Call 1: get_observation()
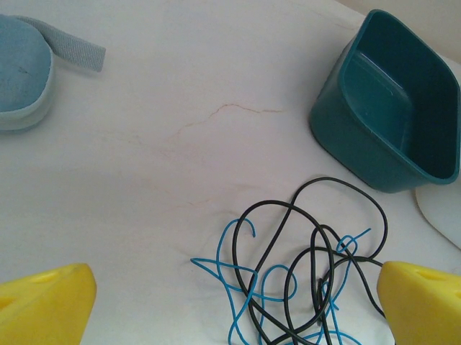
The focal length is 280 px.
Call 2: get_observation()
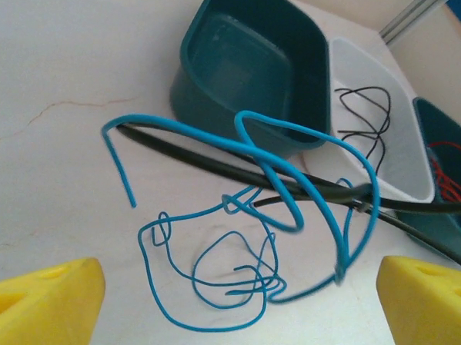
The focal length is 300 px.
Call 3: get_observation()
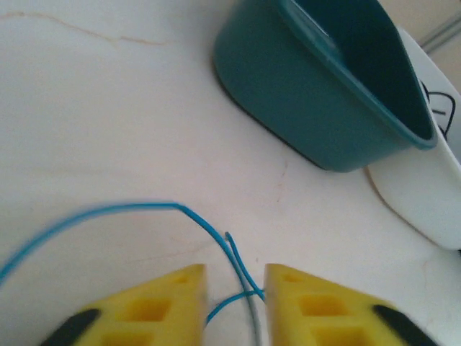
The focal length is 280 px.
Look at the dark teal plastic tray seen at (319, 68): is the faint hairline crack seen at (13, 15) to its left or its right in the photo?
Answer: left
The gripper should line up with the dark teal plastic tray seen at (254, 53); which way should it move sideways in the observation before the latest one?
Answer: right
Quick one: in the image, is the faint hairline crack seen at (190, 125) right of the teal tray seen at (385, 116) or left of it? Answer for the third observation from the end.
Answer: left
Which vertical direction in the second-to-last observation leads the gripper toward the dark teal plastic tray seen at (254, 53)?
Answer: up
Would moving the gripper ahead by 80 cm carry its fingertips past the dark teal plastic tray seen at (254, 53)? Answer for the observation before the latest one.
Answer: yes
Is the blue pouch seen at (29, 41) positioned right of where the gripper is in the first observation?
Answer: no
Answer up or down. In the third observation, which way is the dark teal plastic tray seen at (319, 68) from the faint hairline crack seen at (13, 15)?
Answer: down
